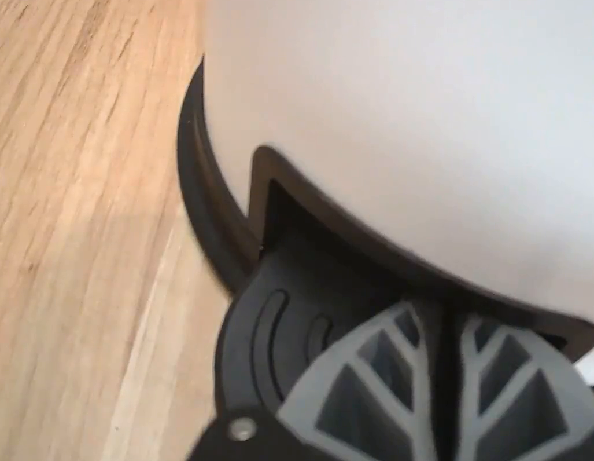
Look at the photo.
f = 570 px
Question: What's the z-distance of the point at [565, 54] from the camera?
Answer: roughly 5.6 centimetres

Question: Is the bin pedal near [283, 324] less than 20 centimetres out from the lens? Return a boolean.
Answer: true

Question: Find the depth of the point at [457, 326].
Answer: roughly 9.6 centimetres

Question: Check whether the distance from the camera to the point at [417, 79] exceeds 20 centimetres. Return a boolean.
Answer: false

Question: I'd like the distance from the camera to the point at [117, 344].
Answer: roughly 13.1 centimetres

